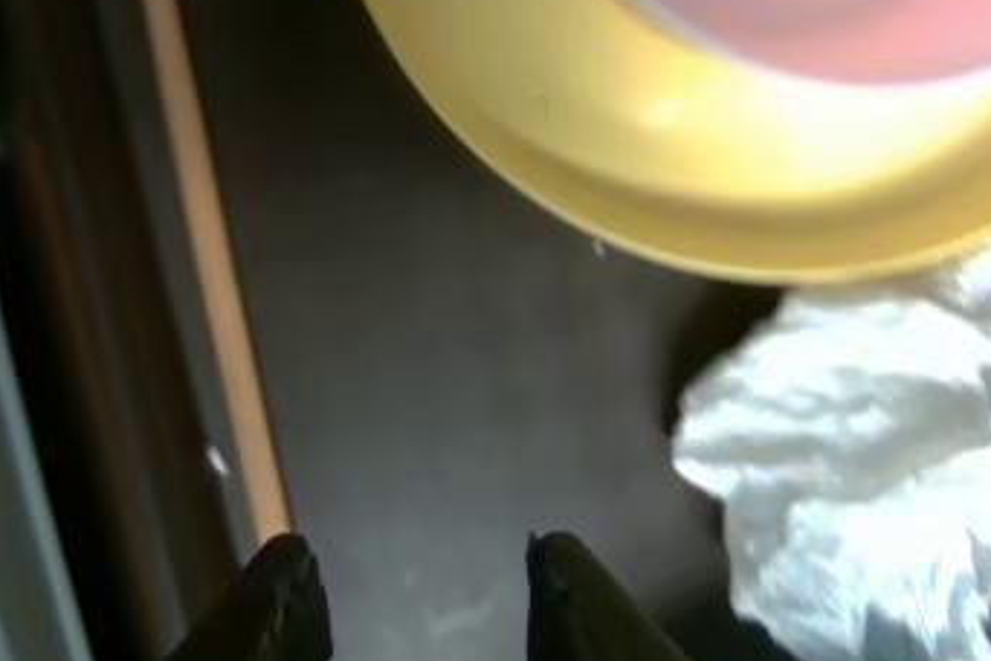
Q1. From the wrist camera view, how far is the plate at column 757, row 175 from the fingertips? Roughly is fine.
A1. 13 centimetres

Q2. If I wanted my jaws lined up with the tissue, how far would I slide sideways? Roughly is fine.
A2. right by 9 centimetres

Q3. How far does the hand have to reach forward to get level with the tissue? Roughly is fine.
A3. 6 centimetres

